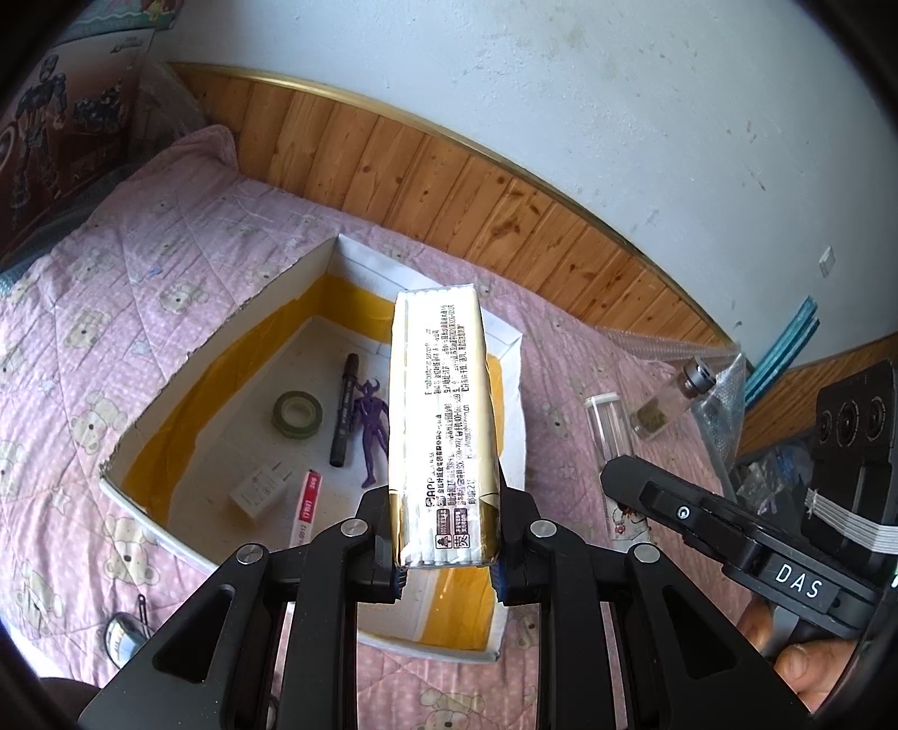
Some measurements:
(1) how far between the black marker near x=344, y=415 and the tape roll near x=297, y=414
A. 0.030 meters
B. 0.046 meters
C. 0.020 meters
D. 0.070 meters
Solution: B
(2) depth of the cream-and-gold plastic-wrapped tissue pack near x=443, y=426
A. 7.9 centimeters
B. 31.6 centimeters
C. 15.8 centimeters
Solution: A
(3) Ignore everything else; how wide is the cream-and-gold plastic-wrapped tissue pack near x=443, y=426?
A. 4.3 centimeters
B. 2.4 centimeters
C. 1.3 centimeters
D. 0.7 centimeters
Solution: B
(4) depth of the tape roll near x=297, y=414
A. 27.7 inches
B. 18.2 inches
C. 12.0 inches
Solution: C
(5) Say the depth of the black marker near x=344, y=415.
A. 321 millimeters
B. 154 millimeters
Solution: A
